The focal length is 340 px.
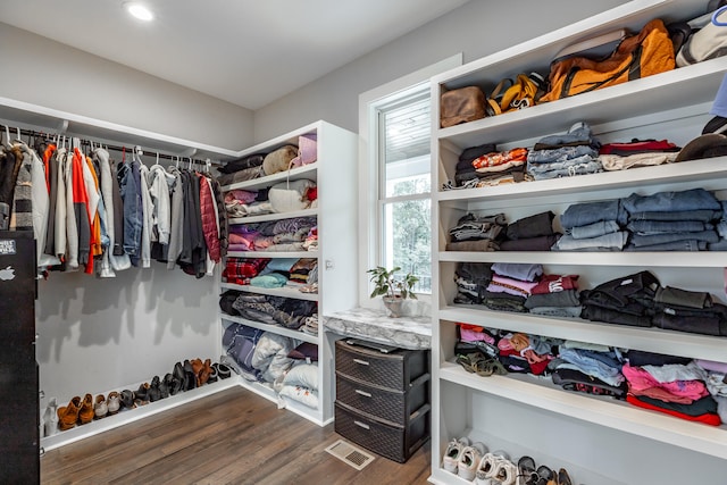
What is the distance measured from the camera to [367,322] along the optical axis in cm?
221

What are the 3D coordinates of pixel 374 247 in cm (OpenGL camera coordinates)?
(8, -4, -264)

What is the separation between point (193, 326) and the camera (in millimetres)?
3207

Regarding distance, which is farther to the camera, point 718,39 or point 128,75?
point 128,75

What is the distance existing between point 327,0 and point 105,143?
2084 mm

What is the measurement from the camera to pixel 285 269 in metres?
2.92

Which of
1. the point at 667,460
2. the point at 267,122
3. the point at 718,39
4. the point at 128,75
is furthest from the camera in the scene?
the point at 267,122

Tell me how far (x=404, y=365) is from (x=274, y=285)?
1.39 metres

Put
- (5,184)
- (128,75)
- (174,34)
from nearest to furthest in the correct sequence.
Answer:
(5,184)
(174,34)
(128,75)

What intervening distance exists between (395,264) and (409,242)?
207 millimetres

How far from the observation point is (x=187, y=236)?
8.66 feet

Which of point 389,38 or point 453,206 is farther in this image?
point 389,38

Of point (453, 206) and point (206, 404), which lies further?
point (206, 404)

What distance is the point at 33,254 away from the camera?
1413mm

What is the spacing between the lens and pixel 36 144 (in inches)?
86.7

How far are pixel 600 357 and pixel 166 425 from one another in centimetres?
275

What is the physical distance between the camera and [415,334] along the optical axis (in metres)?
1.95

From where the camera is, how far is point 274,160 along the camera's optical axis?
281 centimetres

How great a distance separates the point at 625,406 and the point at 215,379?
291 centimetres

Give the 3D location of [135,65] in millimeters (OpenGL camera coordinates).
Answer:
(-1896, 1475, -2801)

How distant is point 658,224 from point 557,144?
1.71ft

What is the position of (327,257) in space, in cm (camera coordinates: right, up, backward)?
(-26, -11, -247)

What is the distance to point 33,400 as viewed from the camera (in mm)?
1391
